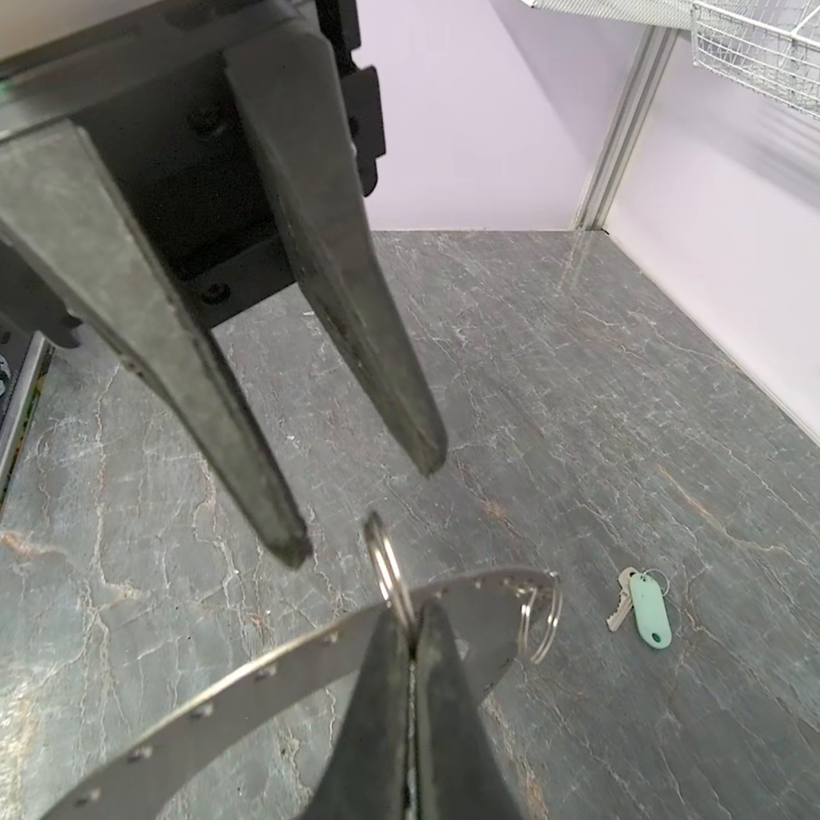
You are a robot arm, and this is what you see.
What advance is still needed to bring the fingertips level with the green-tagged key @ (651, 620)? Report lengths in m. About 0.189 m.
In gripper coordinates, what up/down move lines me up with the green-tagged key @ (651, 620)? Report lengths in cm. 24.1 cm down.
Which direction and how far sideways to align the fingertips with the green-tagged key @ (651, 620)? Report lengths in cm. 16.9 cm to the right.
